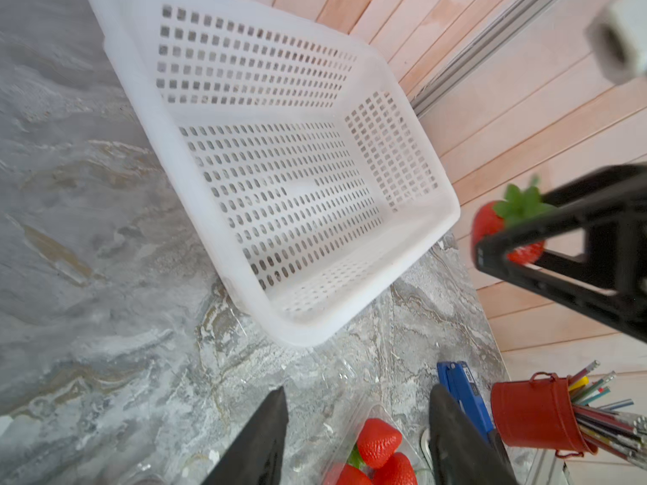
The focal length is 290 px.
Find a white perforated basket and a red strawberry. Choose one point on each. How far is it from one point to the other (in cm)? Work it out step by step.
White perforated basket: pixel (292, 146), depth ≈ 37.1 cm
Red strawberry: pixel (380, 438), depth ≈ 26.7 cm
Gap across the image ≈ 30.4 cm
Depth gap = 37.1 - 26.7 = 10.4 cm
Total distance = √(gap across the image² + depth gap²) = √(30.4² + 10.4²) = 32.1 cm
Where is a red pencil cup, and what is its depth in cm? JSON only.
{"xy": [532, 413], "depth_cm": 42.7}
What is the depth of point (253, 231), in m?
0.30
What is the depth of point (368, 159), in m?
0.46
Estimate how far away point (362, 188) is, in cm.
44.5
